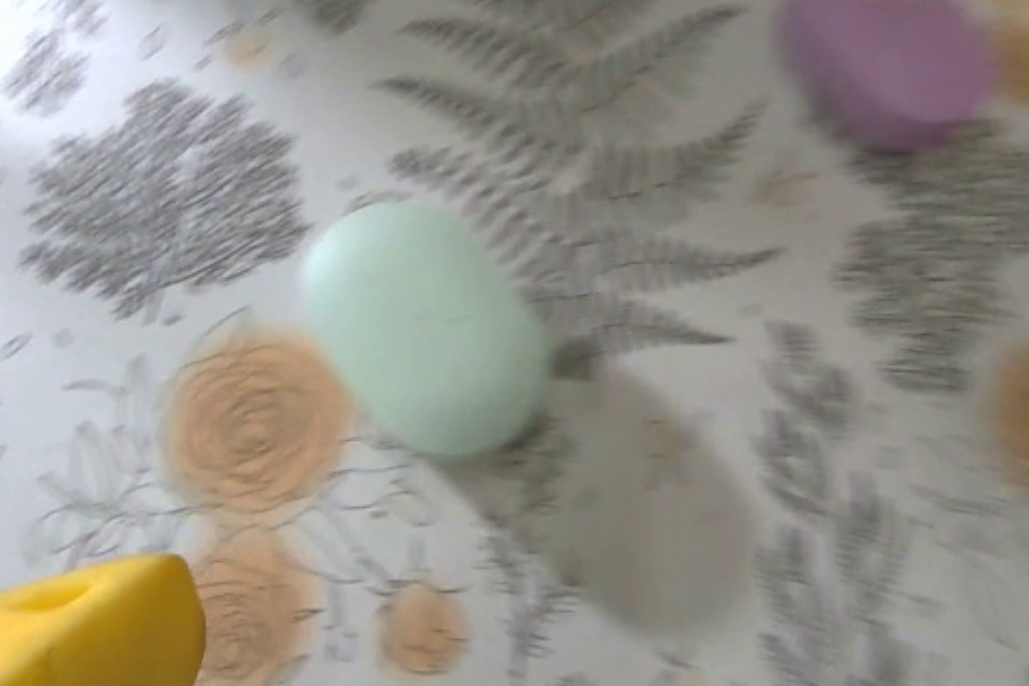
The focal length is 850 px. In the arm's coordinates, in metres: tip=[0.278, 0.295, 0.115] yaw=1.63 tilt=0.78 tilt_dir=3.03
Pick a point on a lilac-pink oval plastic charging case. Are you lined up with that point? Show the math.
Lilac-pink oval plastic charging case: at (891, 57)
Spot straight below the gripper: (540, 575)
Gap right in the picture ≈ 0.084 m
Gap up in the picture ≈ 0.121 m
Picture right, in the arm's axes = (cos(yaw), sin(yaw)) = (cos(1.63), sin(1.63)) = (-0.059, 0.998)
Picture up, in the arm's axes = (-sin(yaw), cos(yaw)) = (-0.998, -0.059)
Move = gap right · picture right + gap up · picture up = 0.084 · (-0.059, 0.998) + 0.121 · (-0.998, -0.059) = (-0.126, 0.077) m
Target = tip + move = (0.278, 0.295) + (-0.126, 0.077) = (0.152, 0.372) m
Length of the move = √((-0.126)² + 0.077²) = 0.148 m
Lined up (within 0.02 m)? 0.148 ≥ 0.02, so no
